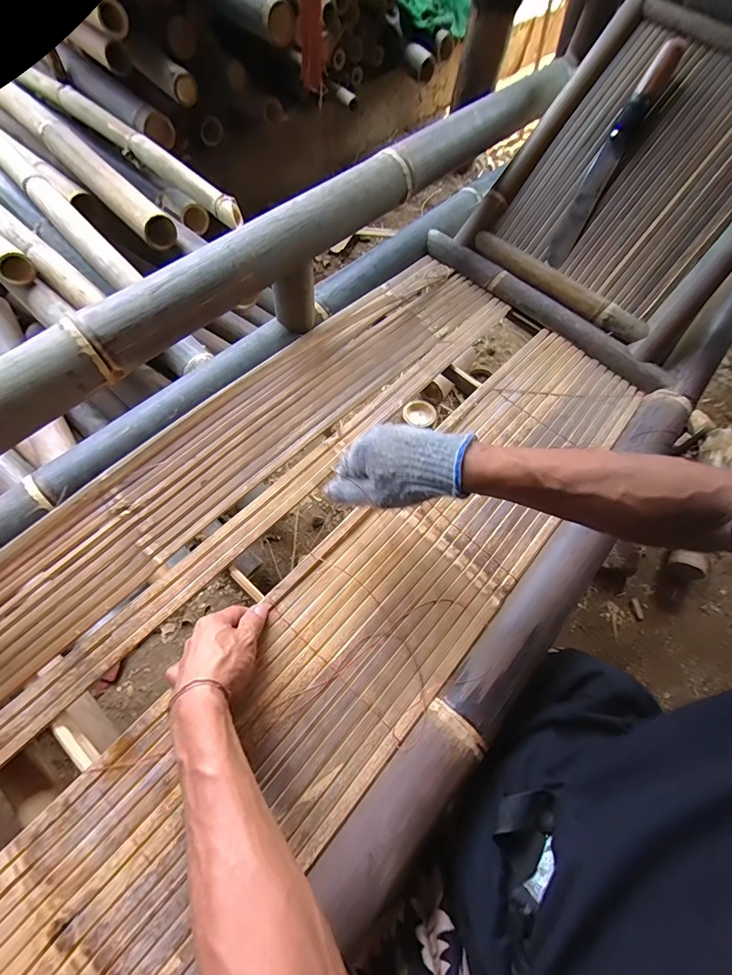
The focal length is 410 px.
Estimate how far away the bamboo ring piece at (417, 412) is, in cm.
97.6
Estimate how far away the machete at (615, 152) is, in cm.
64.9
